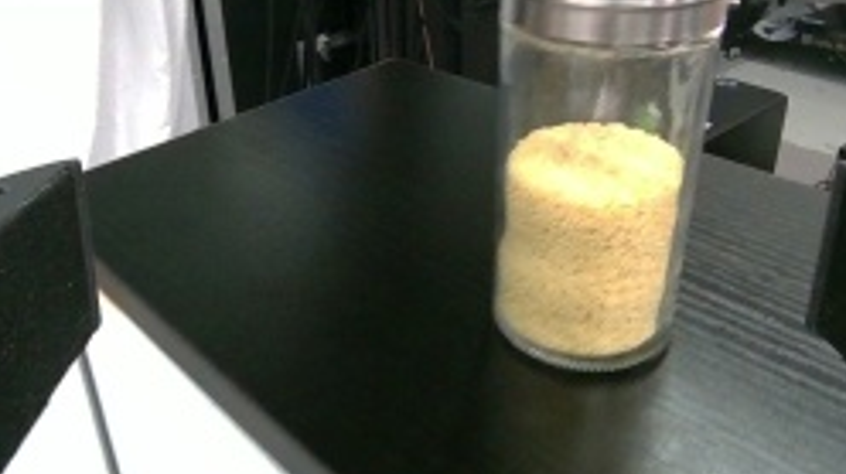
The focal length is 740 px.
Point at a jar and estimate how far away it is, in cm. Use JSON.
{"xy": [605, 144], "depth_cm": 16.3}
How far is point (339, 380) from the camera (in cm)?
18.8
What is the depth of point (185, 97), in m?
1.905
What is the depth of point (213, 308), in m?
0.216
